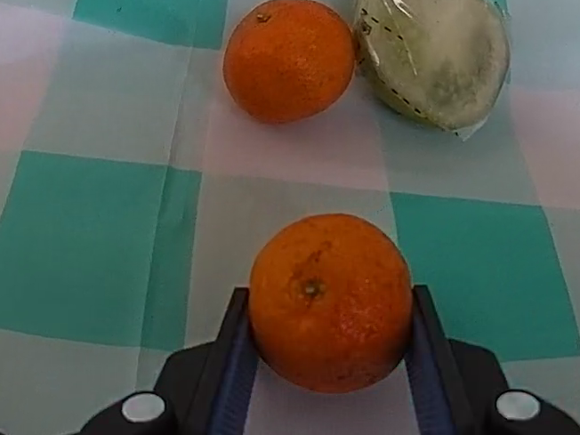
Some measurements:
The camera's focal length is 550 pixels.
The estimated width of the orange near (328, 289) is 3.2 centimetres.
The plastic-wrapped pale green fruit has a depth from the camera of 17.6 centimetres.
